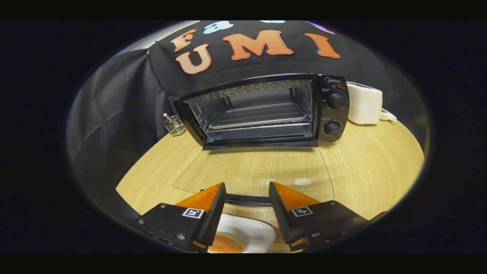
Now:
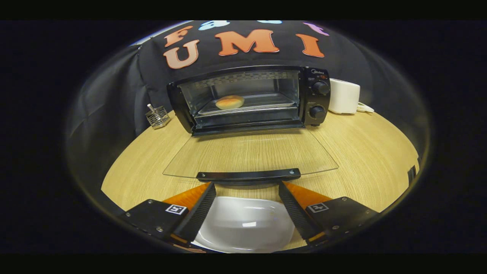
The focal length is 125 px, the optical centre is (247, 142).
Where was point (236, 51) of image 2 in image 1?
[248, 54]
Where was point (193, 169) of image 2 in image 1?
[200, 183]
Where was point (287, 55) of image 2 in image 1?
[302, 57]
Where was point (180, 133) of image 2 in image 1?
[195, 144]
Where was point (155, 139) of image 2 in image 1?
[172, 147]
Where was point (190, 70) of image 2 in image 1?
[206, 75]
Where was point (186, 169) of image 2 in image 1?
[193, 182]
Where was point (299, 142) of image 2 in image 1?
[309, 161]
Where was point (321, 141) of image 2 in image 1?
[333, 161]
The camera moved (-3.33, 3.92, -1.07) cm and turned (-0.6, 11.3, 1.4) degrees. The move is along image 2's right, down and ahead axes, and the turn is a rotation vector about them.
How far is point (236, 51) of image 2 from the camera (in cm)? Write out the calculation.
Match in image 1: (248, 54)
Lens distortion: too large to triangulate
Estimated depth ≈ 50.9 cm
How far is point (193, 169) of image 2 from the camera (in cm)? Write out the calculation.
Match in image 1: (200, 183)
Lens distortion: too large to triangulate
Estimated depth ≈ 22.9 cm
